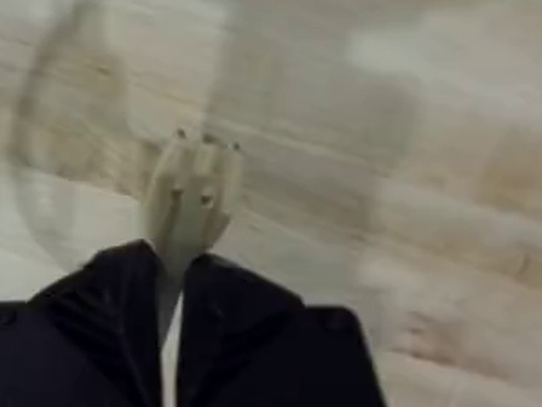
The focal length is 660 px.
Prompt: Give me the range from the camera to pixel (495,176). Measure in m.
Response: ~0.366 metres

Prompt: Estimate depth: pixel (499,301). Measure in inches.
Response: ~15.2 inches

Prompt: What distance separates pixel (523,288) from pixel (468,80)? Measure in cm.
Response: ~12.0 centimetres

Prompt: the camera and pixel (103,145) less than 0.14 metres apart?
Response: no

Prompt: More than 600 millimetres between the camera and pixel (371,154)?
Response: no

